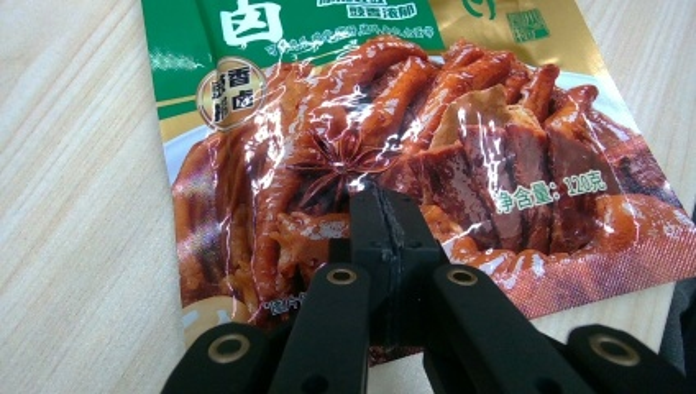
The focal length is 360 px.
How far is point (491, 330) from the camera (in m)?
0.055
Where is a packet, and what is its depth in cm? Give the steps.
Location: (444, 100)
Edge pixels: (167, 172), (639, 136)
Span in the image = √((639 - 167)² + (172 - 136)²) = 473 px
Physical span ≈ 16.0 cm
Distance = focal length · physical span / span in the image = 360 · 16.0 / 473 = 12.2 cm
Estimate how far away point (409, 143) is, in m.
0.112
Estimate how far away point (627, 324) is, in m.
0.112
